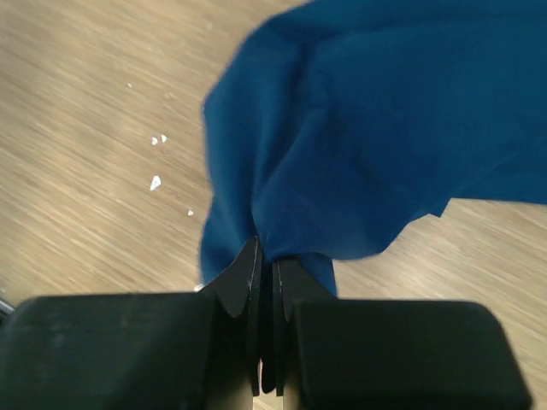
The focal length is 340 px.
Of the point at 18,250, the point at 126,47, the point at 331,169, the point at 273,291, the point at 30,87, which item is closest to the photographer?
the point at 273,291

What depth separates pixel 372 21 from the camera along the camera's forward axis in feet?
0.846

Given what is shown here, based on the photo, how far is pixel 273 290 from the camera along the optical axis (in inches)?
3.53

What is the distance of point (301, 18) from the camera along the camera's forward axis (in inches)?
10.48

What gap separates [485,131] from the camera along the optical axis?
25.0cm

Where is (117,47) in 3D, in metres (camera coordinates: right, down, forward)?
(-0.153, -0.153, 0.323)

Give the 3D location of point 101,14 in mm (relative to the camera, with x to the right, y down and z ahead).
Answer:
(-169, -186, 322)

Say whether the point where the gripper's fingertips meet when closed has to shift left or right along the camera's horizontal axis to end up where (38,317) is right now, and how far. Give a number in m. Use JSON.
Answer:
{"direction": "left", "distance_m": 0.021}

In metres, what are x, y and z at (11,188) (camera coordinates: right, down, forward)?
(-0.296, -0.018, 0.372)

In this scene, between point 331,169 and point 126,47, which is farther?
point 126,47

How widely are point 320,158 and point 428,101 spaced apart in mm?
96

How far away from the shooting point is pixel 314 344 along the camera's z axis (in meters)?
0.032

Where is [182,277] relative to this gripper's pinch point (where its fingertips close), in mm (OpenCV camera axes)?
(-91, 56, 191)

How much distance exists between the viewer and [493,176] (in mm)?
260

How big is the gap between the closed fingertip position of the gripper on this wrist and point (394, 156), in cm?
15.7

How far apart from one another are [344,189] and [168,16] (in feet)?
0.755

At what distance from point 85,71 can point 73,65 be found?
0.015m

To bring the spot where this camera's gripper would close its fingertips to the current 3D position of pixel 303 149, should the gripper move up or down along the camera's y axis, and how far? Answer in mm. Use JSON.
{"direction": "up", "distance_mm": 56}

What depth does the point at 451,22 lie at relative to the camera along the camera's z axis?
24.5cm

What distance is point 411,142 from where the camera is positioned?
0.258 metres

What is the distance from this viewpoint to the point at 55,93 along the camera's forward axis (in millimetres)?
344

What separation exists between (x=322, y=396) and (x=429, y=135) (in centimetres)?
26.4

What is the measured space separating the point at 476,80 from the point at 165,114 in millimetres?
266

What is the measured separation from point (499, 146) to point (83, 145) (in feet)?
1.250

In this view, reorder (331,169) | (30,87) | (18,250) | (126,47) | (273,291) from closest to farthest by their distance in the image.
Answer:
(273,291), (331,169), (126,47), (30,87), (18,250)

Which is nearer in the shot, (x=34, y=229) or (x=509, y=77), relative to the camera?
(x=509, y=77)

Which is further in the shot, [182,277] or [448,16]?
[182,277]
